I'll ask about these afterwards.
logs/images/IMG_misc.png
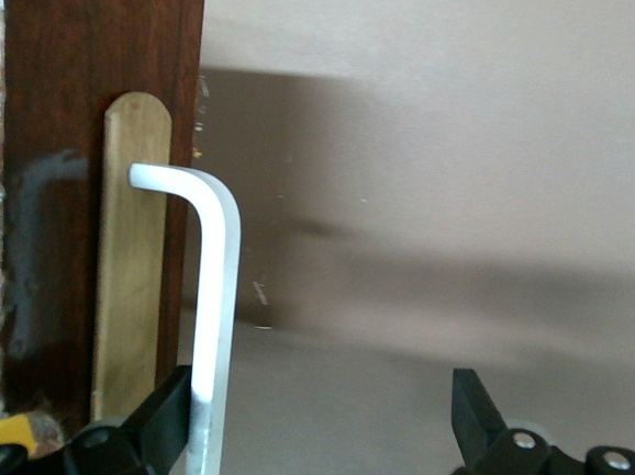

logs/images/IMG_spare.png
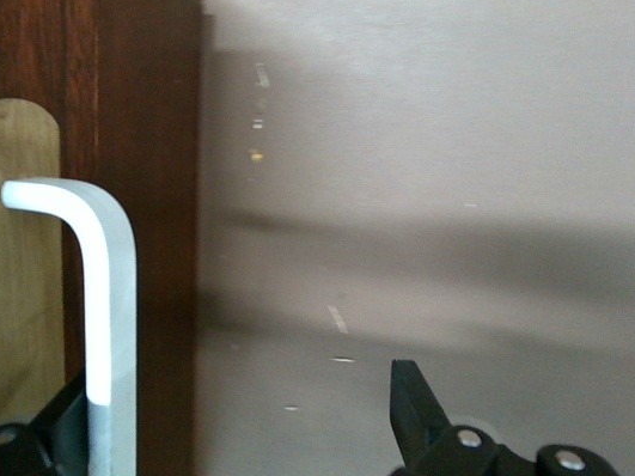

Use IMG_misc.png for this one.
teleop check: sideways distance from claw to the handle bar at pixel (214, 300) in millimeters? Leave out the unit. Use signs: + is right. -32
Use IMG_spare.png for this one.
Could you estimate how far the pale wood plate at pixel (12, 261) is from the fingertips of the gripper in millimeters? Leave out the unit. 87
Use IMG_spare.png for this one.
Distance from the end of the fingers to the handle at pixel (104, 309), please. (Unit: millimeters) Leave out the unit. 67
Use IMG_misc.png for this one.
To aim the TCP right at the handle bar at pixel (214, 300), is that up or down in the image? up
